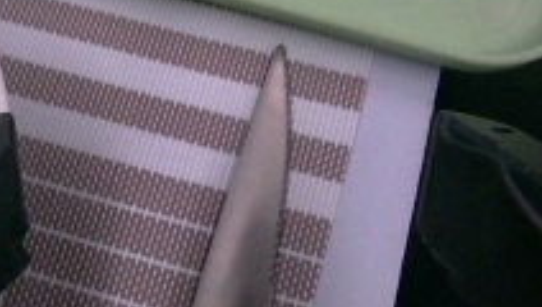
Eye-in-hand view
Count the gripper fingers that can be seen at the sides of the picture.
Two gripper fingers can be seen.

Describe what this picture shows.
A knife blade lies on a brown and white striped placemat between two dark gripper fingers, with the edge of a pale green tray at the top.

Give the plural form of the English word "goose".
The plural of "goose" is "geese".

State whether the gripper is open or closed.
The gripper is open.

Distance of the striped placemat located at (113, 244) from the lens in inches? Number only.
6.1

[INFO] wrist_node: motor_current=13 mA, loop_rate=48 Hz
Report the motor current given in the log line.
The motor current is 13 mA.

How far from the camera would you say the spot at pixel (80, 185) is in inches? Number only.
6.2

